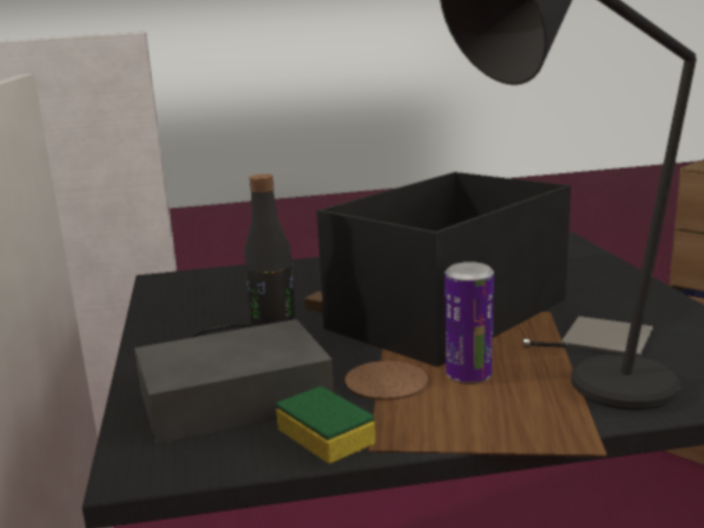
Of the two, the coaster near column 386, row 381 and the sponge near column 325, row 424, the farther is the coaster.
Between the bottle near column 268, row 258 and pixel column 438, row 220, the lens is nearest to the bottle near column 268, row 258.
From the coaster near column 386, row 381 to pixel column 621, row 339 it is 31.6 cm.
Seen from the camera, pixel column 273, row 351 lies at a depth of 88.2 cm.
